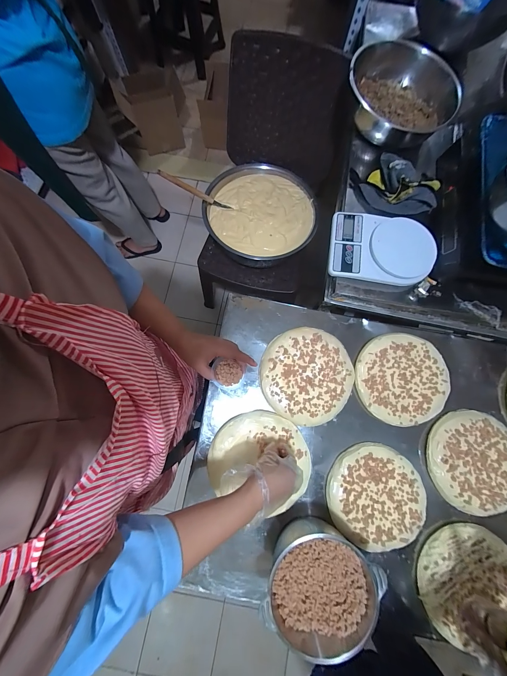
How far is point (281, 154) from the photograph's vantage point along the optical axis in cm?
84.7

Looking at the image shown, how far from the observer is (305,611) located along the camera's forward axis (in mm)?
419

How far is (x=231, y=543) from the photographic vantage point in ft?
1.613

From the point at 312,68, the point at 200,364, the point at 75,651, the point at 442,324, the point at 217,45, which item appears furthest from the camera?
the point at 217,45

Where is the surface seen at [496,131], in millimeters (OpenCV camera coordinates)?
(486, -413, 494)

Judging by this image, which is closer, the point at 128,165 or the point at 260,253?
the point at 260,253

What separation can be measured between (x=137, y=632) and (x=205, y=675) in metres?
0.358

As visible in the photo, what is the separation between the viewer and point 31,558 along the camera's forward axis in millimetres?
158

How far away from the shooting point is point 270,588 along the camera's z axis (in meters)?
0.406

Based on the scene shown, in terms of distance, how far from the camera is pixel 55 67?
1.909ft

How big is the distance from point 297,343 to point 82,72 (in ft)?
3.004

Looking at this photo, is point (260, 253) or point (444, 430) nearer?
point (444, 430)

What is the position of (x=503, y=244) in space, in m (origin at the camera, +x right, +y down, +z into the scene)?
(0.440, -0.166, 0.436)

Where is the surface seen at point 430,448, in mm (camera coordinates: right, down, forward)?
(371, 233, 519)

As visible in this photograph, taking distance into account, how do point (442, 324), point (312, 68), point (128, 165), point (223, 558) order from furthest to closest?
point (128, 165) > point (312, 68) > point (442, 324) > point (223, 558)

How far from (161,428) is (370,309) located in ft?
1.595

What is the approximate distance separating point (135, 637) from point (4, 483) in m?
1.603

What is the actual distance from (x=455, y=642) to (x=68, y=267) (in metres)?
0.840

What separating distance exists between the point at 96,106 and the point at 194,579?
1.475 m

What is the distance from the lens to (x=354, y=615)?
1.325 ft

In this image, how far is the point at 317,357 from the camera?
1.730 feet

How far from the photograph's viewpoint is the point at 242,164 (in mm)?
875
